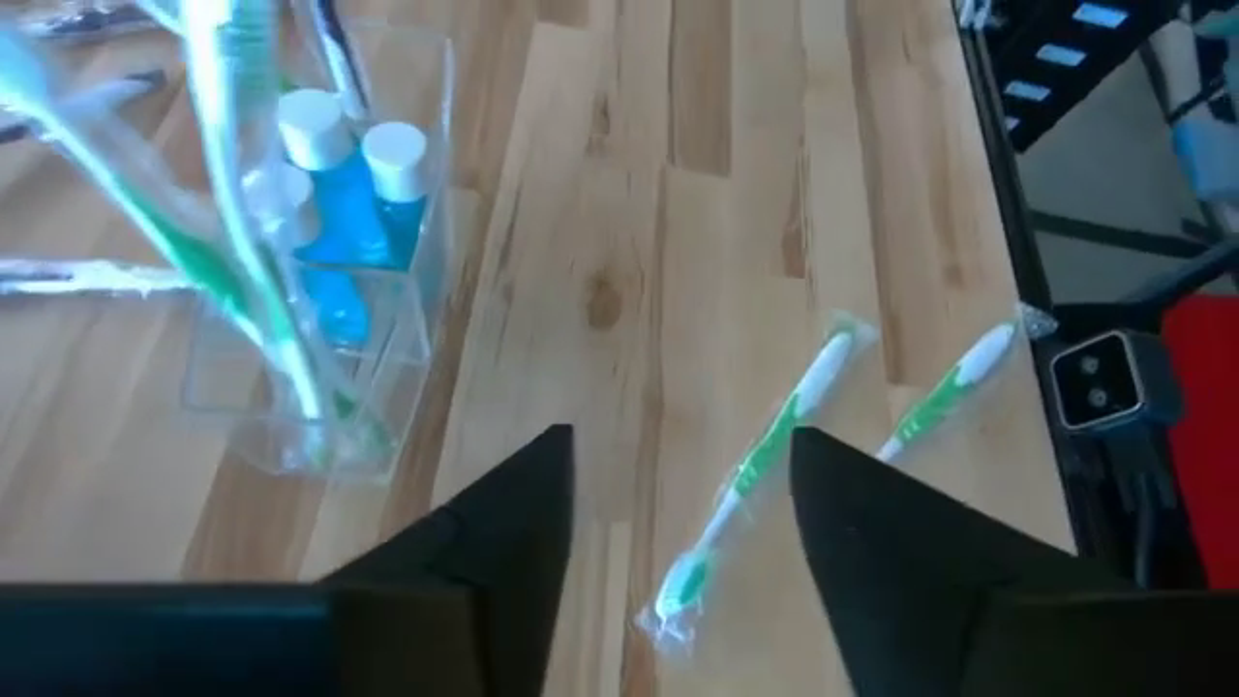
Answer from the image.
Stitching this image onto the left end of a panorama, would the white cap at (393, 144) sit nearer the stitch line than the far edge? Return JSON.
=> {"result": "no"}
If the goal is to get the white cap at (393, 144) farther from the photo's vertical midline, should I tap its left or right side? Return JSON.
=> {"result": "right"}
